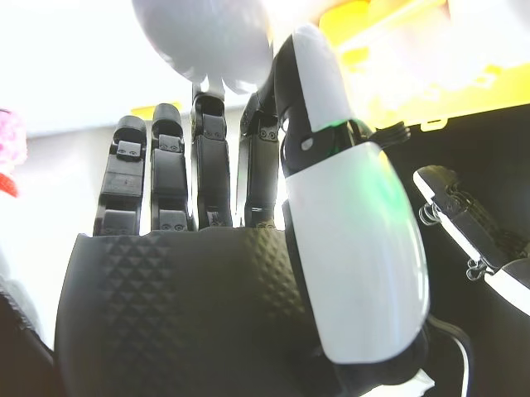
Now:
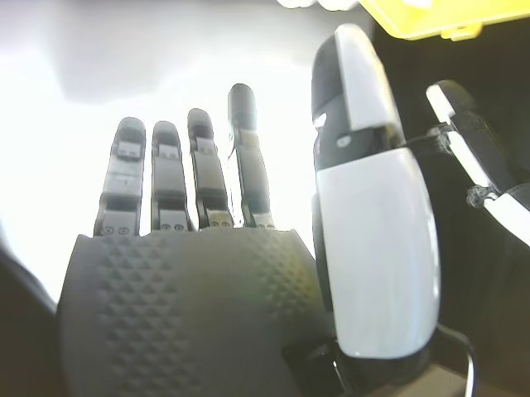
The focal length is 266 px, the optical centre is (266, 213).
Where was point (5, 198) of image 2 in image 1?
[40, 295]
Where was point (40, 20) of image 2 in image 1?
[70, 148]
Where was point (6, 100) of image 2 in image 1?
[42, 213]
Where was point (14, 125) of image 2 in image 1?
[49, 232]
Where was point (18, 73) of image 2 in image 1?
[52, 191]
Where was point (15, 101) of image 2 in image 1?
[49, 213]
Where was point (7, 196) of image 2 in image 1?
[42, 293]
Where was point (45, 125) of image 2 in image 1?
[75, 229]
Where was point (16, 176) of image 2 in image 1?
[49, 275]
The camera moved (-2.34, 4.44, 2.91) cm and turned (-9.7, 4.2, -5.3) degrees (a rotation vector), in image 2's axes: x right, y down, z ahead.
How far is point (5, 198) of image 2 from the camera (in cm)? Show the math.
Match in image 1: (40, 295)
Lens distortion: too large to triangulate
Depth by eye ≈ 31.3 cm
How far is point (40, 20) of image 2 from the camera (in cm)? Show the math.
Match in image 1: (70, 148)
Lens distortion: too large to triangulate
Depth by eye ≈ 25.6 cm
